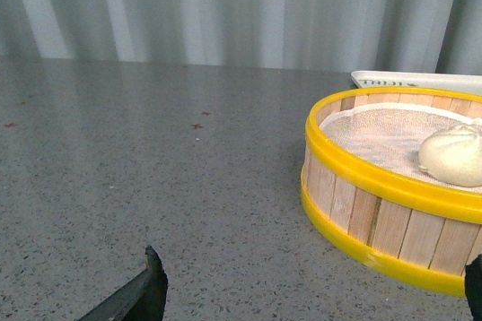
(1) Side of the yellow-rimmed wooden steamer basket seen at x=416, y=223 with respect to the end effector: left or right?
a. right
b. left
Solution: a
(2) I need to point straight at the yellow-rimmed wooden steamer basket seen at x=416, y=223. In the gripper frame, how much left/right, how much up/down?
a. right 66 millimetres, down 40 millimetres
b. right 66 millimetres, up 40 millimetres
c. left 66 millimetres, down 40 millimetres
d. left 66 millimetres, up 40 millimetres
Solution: a
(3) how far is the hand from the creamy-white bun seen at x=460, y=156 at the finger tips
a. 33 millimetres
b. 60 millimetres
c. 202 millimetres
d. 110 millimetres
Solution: c
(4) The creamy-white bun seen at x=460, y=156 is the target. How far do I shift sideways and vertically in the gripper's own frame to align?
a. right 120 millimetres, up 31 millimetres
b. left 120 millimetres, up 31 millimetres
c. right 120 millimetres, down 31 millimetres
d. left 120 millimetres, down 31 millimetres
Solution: c
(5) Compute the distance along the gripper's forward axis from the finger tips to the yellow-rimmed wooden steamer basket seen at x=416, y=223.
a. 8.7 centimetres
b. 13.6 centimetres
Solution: a
